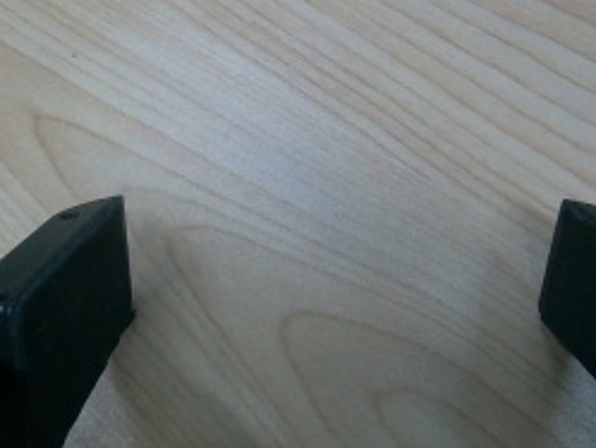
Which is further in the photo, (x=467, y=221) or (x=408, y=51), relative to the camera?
(x=408, y=51)

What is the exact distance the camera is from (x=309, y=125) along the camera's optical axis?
12.0 centimetres

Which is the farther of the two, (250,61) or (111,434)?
(250,61)

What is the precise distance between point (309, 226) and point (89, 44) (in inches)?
2.98

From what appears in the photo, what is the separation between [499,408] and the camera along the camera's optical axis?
94 millimetres

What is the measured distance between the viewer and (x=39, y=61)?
127 mm

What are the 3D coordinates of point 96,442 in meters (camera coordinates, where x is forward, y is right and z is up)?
(0.090, -0.035, -0.038)

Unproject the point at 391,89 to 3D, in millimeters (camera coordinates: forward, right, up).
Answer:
(125, 23, 32)

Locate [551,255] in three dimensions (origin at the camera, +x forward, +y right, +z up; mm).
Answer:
(88, 43, -5)

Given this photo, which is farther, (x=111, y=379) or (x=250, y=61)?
(x=250, y=61)

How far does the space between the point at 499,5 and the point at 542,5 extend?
0.012 meters

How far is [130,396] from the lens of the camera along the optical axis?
9.3 centimetres

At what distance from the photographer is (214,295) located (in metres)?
0.102

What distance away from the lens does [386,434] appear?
0.092 m

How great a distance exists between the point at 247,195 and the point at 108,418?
0.050 m

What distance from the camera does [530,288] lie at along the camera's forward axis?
10.4cm

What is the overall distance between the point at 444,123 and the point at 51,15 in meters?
0.105

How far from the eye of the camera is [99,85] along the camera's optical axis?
124mm

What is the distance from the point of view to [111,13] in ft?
0.443

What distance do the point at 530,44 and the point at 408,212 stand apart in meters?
0.060

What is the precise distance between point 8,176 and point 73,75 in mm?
30
